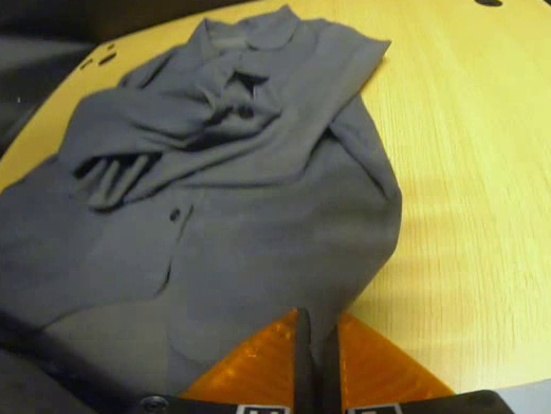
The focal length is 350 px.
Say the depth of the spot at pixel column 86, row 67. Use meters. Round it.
around 0.72 m
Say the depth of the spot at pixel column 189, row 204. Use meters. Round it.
around 0.29 m
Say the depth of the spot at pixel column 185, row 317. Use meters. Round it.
around 0.22 m
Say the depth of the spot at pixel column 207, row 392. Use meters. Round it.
around 0.09 m
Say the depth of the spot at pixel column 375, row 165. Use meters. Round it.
around 0.27 m
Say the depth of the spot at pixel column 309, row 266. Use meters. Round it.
around 0.23 m
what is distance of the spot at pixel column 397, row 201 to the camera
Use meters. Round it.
around 0.25 m
